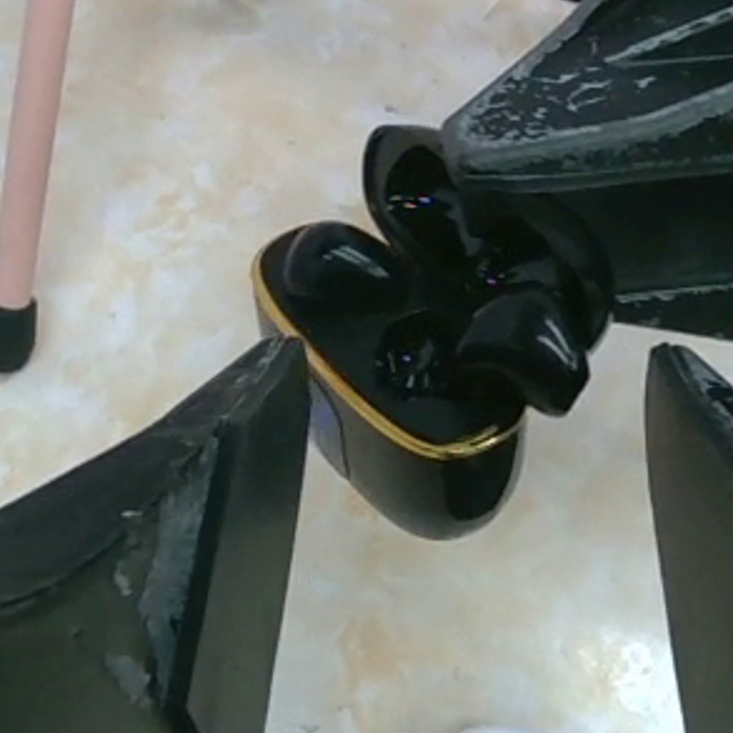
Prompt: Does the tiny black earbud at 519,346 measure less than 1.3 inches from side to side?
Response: yes

